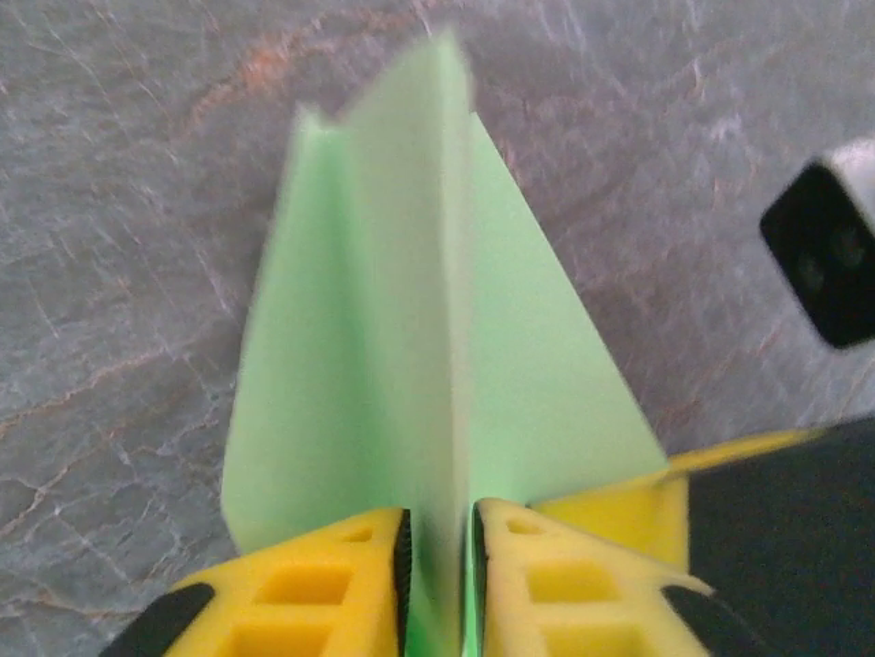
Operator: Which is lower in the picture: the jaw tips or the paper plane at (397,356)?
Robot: the jaw tips
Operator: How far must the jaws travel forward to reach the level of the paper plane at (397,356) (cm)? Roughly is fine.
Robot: 6
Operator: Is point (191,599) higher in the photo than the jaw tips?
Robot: no
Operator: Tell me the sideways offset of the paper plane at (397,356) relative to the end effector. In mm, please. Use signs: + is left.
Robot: 11
